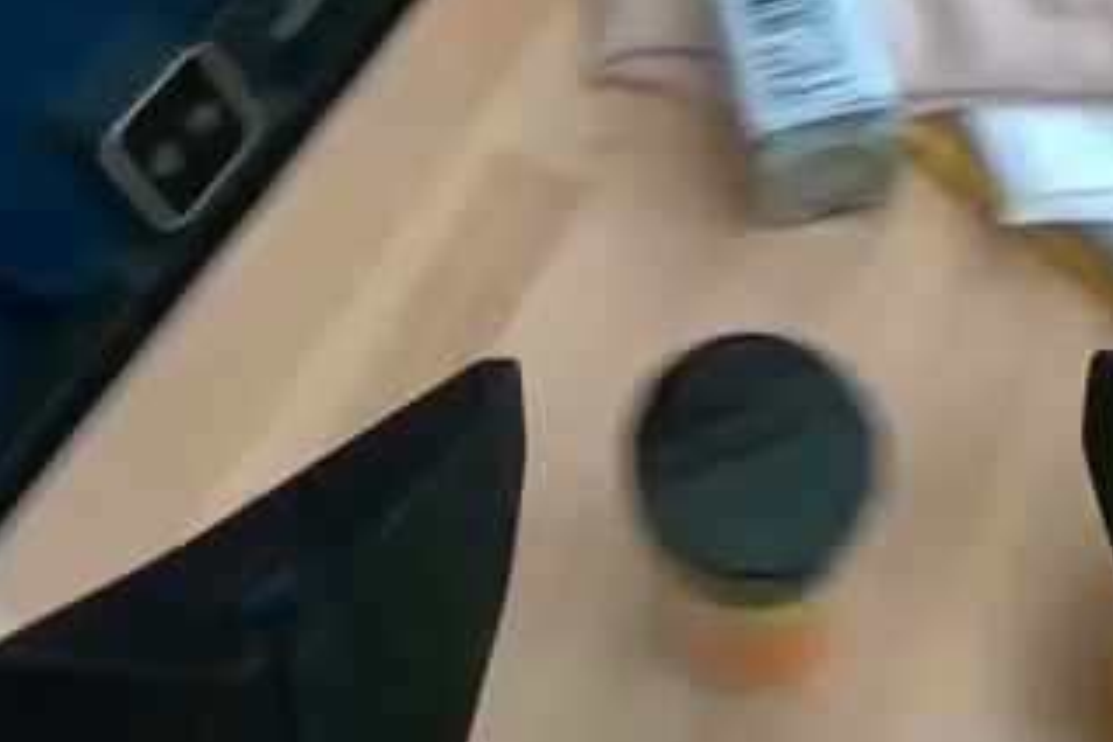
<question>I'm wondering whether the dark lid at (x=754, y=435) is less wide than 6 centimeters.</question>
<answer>Yes.</answer>
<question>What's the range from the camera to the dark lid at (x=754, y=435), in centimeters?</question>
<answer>19 centimeters.</answer>
